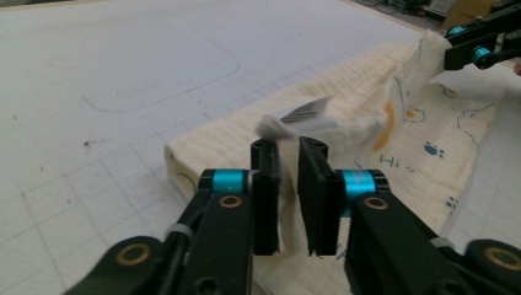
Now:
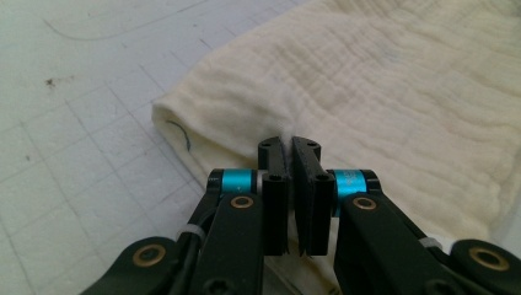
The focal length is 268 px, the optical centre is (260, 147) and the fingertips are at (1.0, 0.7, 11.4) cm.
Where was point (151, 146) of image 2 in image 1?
[165, 194]
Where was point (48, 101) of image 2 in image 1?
[85, 158]
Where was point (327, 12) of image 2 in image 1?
[299, 96]
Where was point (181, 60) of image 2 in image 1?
[188, 129]
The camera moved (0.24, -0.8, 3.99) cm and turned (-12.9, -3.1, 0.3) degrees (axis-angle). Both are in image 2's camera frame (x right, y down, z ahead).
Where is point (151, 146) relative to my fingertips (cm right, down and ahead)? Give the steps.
Match in image 1: (165, 194)
Lens distortion: small
With the camera's turn undone = (165, 194) rotated by (12.9, 3.1, -0.3) degrees = (182, 133)
Disparity in x = 182 − 151 = 31 px
Pixels from centre = 182 − 260 = -78 px
Depth = (focal length × move right − pixels from centre × move ahead) / disparity = (268 × 0.24 − (-78) × 3.99) / 31 = (64.32 − (-311.22)) / 31 = 375.54 / 31 = 12.1 cm
Right of the camera = (x − centre x) × depth / focal length = (151 − 260) × 12.1 / 268 = -4.9 cm
Down from the camera = (y − centre y) × depth / focal length = (146 − 147) × 12.1 / 268 = 0.0 cm
From the fingertips = (right, down, depth) − fingertips = (-4.9, 0.0, 12.1) − (1.0, 0.7, 11.4) = (-5.9, -0.7, 0.7) cm
Between the fingers? no
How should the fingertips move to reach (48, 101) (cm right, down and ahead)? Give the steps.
Match in image 1: (85, 158)
Lens distortion: small
With the camera's turn undone = (85, 158) rotated by (12.9, 3.1, -0.3) degrees = (102, 99)
Disparity in x = 102 − 48 = 54 px
Pixels from centre = 102 − 260 = -158 px
Depth = (focal length × move right − pixels from centre × move ahead) / disparity = (268 × 0.24 − (-158) × 3.99) / 54 = (64.32 − (-630.42)) / 54 = 694.74 / 54 = 12.9 cm
Right of the camera ≈ -10.4 cm
Down from the camera ≈ -2.3 cm
From the fingertips = (right, down, depth) − fingertips = (-10.4, -2.3, 12.9) − (1.0, 0.7, 11.4) = (-11.4, -3.0, 1.5) cm
Between the fingers? no
